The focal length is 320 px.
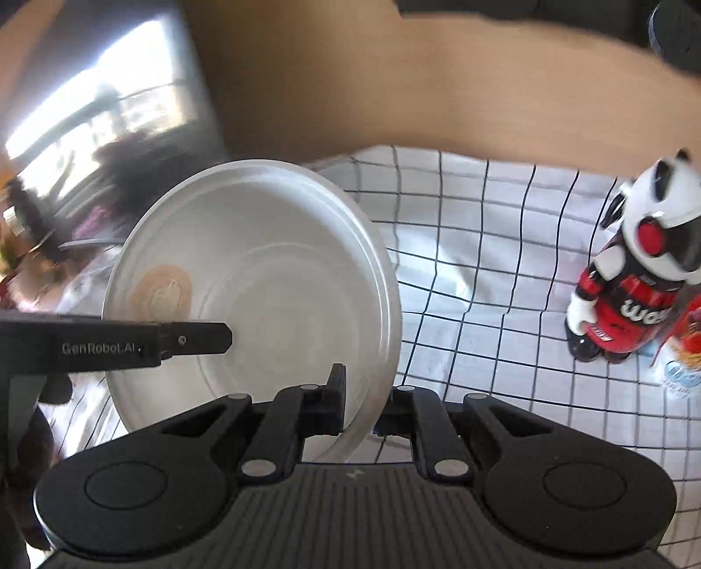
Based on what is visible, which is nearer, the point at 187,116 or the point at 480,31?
the point at 480,31

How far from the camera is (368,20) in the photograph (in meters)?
0.226

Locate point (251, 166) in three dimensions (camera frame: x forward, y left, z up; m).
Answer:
(0.123, 0.043, 0.053)

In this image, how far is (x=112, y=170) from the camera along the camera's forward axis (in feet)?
1.203

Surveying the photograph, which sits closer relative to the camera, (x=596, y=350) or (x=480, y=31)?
(x=480, y=31)

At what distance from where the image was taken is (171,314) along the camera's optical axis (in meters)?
0.145

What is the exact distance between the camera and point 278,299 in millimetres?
150

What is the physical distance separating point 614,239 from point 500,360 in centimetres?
17.9

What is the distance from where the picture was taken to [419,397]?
0.093m

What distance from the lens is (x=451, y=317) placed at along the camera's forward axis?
1.218ft

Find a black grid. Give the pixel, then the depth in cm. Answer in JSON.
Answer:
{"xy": [504, 280], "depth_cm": 34.5}

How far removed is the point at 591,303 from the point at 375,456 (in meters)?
0.247

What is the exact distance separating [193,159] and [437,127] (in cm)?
25.8

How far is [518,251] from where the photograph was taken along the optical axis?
33.5 cm

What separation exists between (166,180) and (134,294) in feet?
0.922

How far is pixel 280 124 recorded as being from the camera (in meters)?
0.358

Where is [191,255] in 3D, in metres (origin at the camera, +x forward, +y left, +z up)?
(0.140, 0.078, 0.019)

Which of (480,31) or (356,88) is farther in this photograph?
(356,88)

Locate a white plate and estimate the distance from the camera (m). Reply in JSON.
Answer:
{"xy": [263, 280], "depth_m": 0.150}

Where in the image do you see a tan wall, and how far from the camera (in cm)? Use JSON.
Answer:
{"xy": [394, 88], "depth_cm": 28.0}
